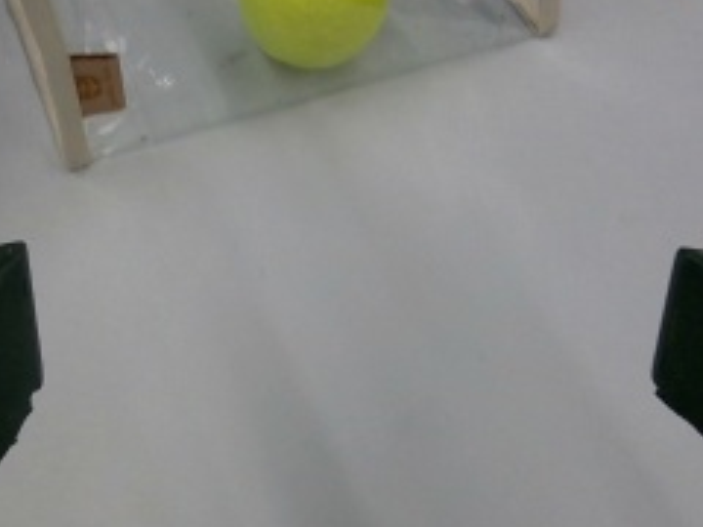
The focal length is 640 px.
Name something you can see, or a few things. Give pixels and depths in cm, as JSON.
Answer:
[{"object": "bag", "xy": [156, 65], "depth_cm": 29.2}]

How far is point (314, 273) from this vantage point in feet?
0.841

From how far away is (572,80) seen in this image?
0.321m

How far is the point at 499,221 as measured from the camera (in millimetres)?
278

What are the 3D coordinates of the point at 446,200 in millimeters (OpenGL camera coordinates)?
(41, 28, -280)

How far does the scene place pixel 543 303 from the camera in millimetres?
264

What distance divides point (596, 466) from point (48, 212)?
9.09 inches

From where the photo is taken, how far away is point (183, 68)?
11.56 inches

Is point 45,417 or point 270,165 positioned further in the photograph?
point 270,165

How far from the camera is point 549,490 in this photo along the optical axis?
0.232 metres

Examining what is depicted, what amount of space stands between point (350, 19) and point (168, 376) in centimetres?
16.5

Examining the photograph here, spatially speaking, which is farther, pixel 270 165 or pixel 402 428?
pixel 270 165

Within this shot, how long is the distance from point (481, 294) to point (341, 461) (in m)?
0.087

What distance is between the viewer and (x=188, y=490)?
8.46 inches

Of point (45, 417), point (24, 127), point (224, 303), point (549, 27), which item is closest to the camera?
point (45, 417)

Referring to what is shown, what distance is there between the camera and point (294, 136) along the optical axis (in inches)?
11.18

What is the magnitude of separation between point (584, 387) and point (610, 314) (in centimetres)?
3.4

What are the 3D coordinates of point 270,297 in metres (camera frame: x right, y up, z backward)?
(-0.032, -0.013, -0.249)
